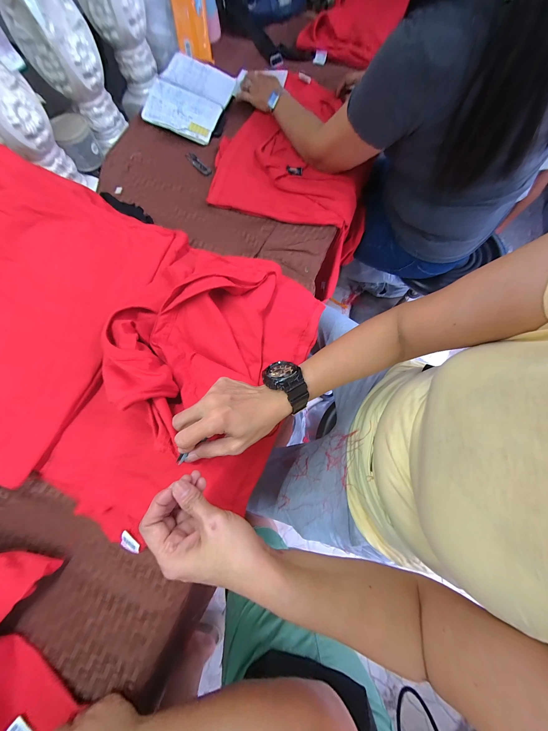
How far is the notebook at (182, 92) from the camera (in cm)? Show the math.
Edges: (153, 83), (222, 112)
Real size: about 20.2 cm
Apparent size = sqrt((222 - 153)^2 + (112 - 83)^2) = 75 px
Focal length: about 240 px
Distance = focal length * real size / apparent size = 240 * 20.2 / 75 = 64.6 cm
